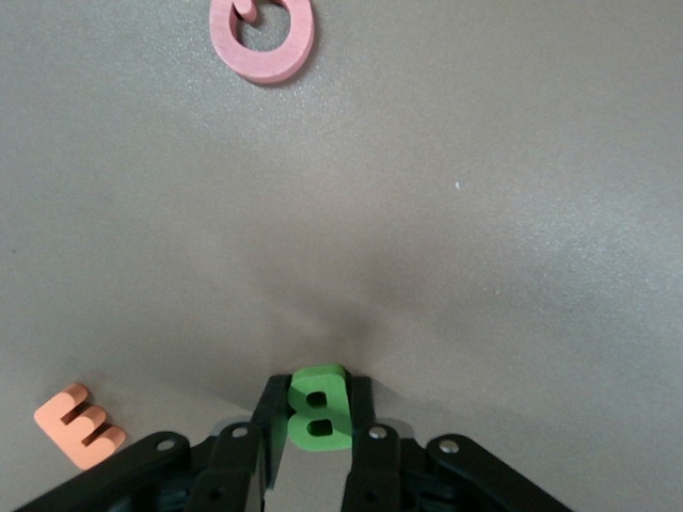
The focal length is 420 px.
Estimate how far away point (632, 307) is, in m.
0.145
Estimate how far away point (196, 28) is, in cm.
13.4
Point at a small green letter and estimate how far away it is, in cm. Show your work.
Location: (321, 421)
Edge pixels: (320, 366), (320, 450)
Size in the image = 450 - 366 = 84 px
Physical size ≈ 3.1 cm
Depth = focal length × physical size / size in the image = 420 × 3.1 / 84 = 15.5 cm
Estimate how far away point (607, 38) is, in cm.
12.8
